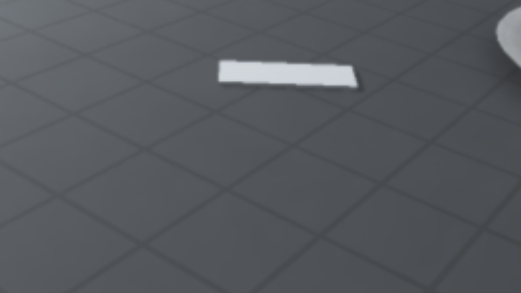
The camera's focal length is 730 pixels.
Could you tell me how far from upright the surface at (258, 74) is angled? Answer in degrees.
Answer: 88 degrees
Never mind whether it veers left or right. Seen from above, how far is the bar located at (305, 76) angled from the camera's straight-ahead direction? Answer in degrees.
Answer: 87 degrees
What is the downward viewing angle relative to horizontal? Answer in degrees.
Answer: 31 degrees
